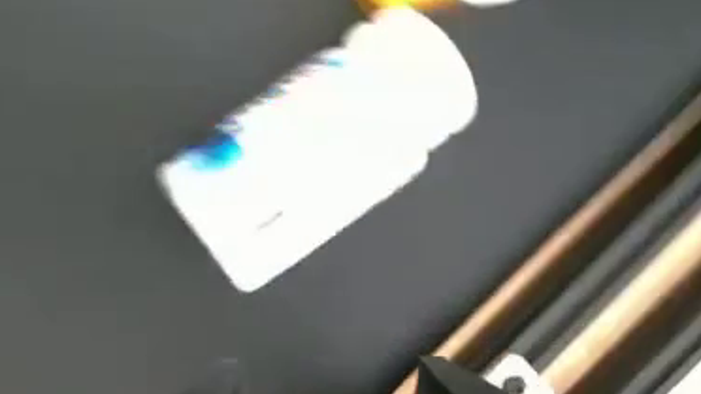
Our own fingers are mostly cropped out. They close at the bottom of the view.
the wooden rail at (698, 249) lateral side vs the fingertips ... right
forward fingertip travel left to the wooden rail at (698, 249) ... 5.5 in
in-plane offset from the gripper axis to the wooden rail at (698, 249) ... right by 6.5 in, down by 0.8 in
